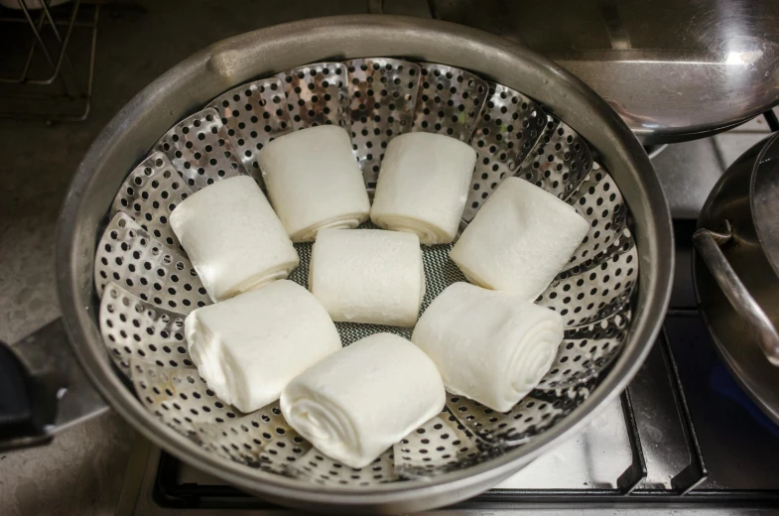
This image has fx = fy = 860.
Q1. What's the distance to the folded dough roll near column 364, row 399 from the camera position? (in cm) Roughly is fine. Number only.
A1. 35

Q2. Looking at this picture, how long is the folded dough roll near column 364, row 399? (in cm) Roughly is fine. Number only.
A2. 6

